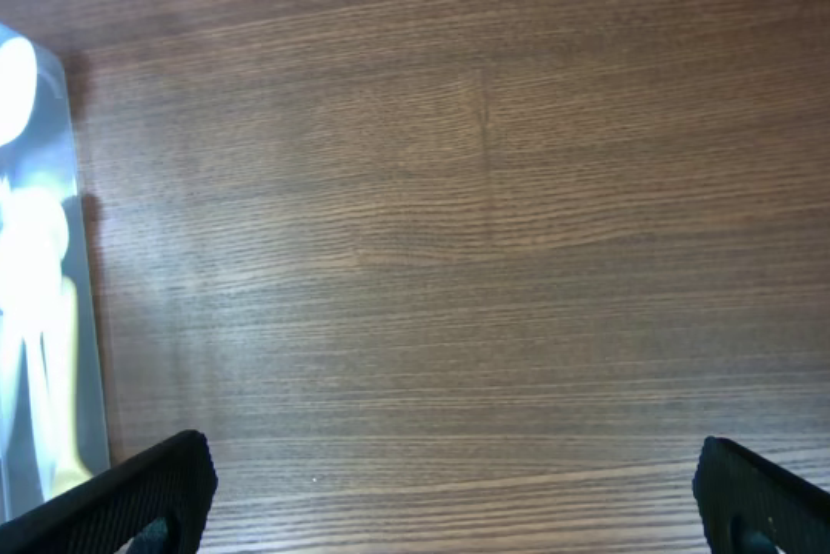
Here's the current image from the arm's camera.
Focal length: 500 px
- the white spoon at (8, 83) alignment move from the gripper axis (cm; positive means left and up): (24.7, 5.4)
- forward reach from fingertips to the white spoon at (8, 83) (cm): 21.9
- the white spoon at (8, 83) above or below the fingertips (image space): above
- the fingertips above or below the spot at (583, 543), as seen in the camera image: above
